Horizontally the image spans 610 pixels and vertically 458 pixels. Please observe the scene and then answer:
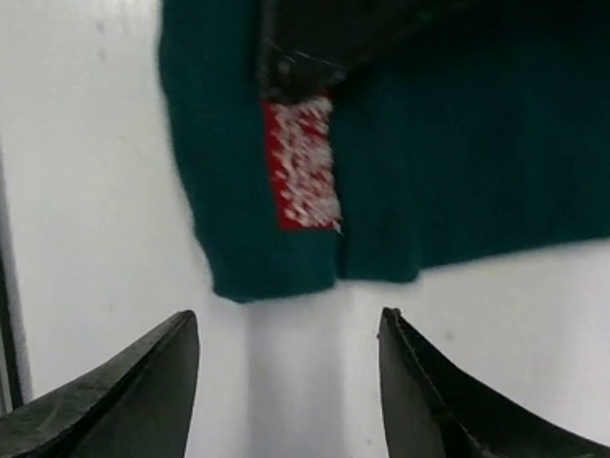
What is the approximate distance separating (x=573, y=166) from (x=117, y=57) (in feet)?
0.452

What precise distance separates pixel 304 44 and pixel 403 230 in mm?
65

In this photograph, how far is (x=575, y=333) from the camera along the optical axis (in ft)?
0.666

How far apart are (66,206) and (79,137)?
2.1cm

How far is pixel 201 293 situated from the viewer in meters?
0.199

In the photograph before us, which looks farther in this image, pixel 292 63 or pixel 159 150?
pixel 159 150

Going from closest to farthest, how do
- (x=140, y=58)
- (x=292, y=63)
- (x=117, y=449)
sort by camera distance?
1. (x=117, y=449)
2. (x=292, y=63)
3. (x=140, y=58)

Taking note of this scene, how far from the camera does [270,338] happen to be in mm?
202

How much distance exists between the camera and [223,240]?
0.172 meters

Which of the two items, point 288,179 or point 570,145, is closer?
point 288,179

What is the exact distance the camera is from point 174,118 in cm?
16.6

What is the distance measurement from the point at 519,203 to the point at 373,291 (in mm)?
52

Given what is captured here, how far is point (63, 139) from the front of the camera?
18.9 cm

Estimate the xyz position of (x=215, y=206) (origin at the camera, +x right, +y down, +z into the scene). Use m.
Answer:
(-0.024, -0.006, 0.169)

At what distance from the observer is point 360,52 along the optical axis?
0.154 m

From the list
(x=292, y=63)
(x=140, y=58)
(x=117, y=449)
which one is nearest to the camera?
(x=117, y=449)

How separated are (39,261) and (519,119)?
0.151 m

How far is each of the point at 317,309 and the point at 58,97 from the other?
3.96 inches

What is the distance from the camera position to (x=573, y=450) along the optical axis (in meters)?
0.070

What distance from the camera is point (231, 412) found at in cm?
20.7

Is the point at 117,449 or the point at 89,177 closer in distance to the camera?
the point at 117,449

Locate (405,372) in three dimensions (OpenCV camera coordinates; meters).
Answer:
(0.017, 0.024, 0.107)

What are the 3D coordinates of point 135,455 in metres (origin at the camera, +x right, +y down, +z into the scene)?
(-0.026, 0.035, 0.097)
